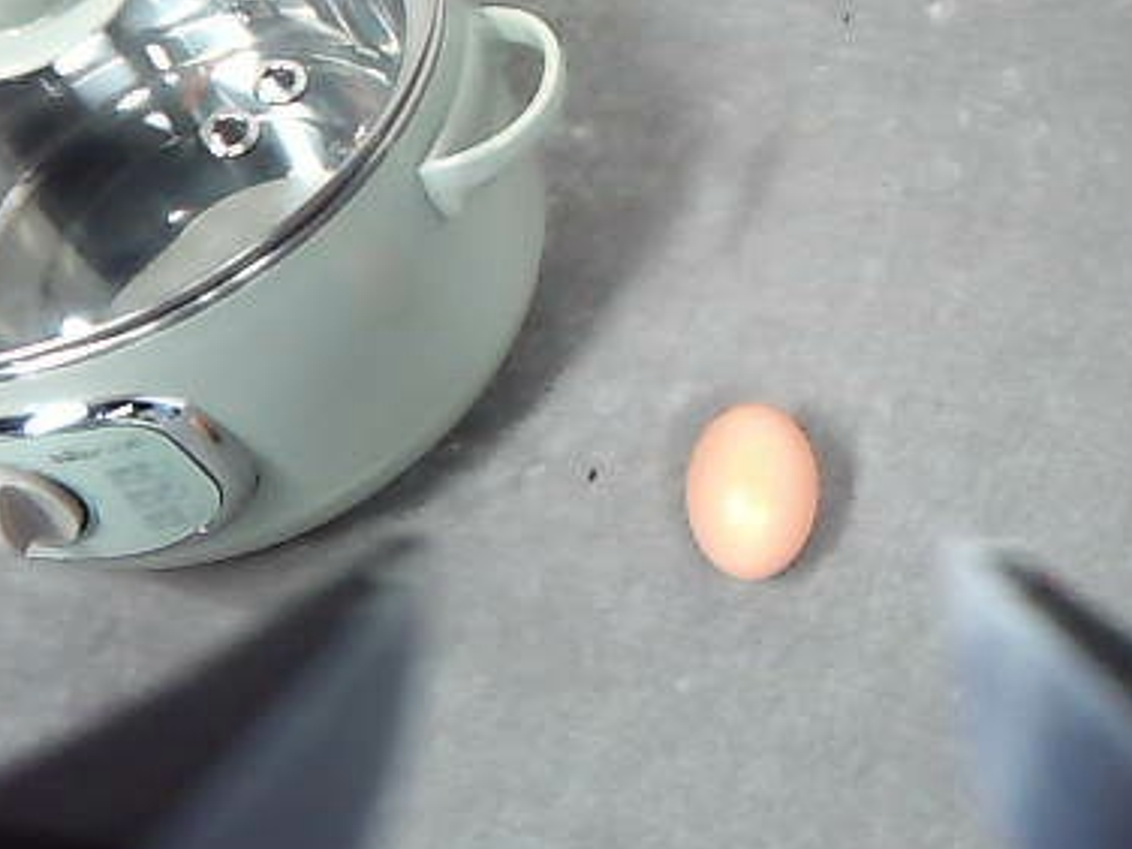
How wide is the egg, for grasping purposes?
Options: 4 centimeters | 6 centimeters | 9 centimeters
4 centimeters
How far into the scene is the egg, counting from the camera?
Options: 83 centimeters | 21 centimeters | 42 centimeters | 11 centimeters
42 centimeters
